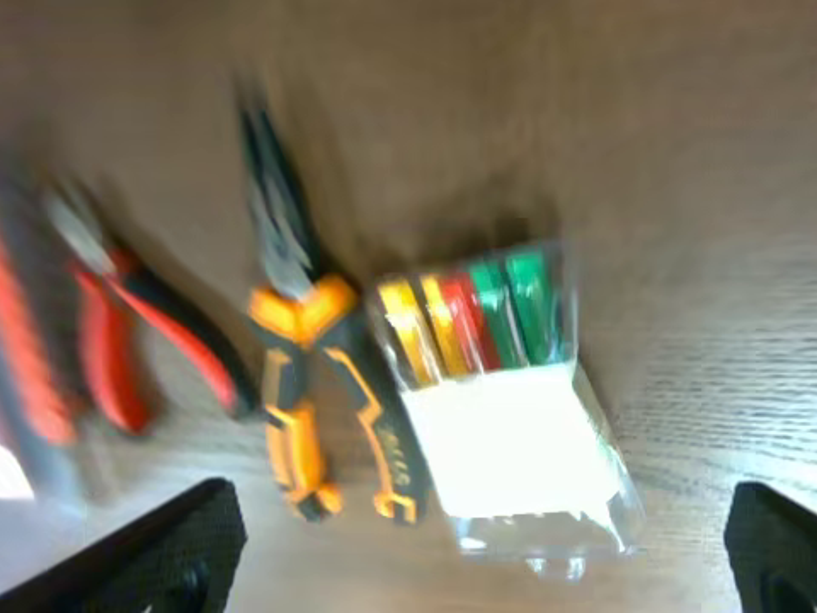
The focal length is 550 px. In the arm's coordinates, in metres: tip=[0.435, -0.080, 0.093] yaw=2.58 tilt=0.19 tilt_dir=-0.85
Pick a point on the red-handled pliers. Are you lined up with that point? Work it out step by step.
Red-handled pliers: pixel (111, 271)
Where the gripper would land: (526, 326)
Error right in the picture ≈ -0.163 m
Error up in the picture ≈ 0.000 m
Picture right, in the arm's axes = (cos(yaw), sin(yaw)) = (cos(2.58), sin(2.58)) = (-0.846, 0.533)
Picture up, in the arm's axes = (-sin(yaw), cos(yaw)) = (-0.533, -0.846)
Move = error right * picture right + error up * picture up = -0.163 * (-0.846, 0.533) + 0.000 * (-0.533, -0.846) = (0.138, -0.087) m
New position = tip + move = (0.435, -0.080) + (0.138, -0.087) = (0.573, -0.167) m
Length of the move = sqrt(0.138^2 + (-0.087)^2) = 0.163 m
Lined up (within 0.02 m)? 0.163 >= 0.02, so no
